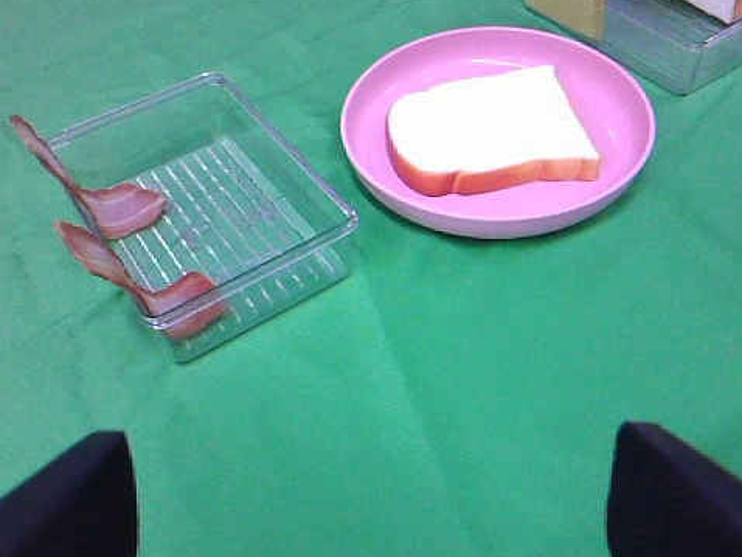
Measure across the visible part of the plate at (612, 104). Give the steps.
Physical size ~ 20.7 cm
Edge pixels: (342, 132), (654, 132)
Apparent size = 654 - 342 = 312 px
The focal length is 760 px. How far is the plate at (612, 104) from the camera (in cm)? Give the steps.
Distance = focal length * physical size / apparent size = 760 * 20.7 / 312 = 50.4 cm
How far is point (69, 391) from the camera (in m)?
0.435
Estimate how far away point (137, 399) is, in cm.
42.9
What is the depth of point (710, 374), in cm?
41.8
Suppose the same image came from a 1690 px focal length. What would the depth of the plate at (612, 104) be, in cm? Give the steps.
Distance = focal length * physical size / apparent size = 1690 * 20.7 / 312 = 112.1 cm
